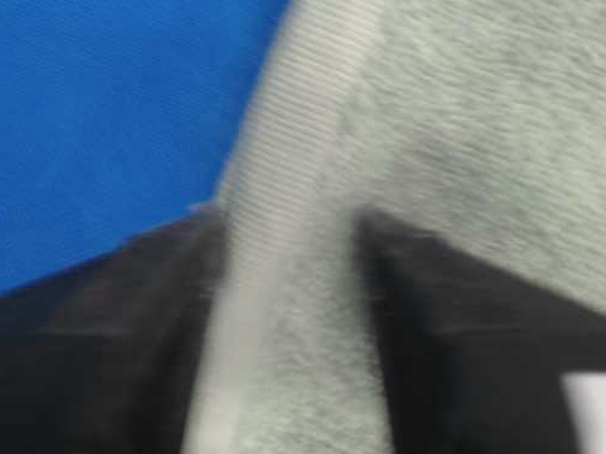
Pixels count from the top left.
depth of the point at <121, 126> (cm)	15.6
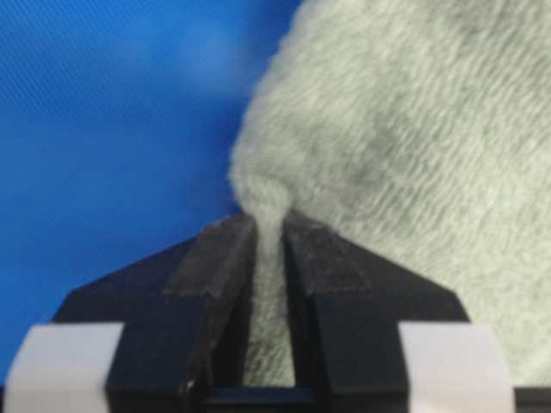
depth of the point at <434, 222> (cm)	12.7
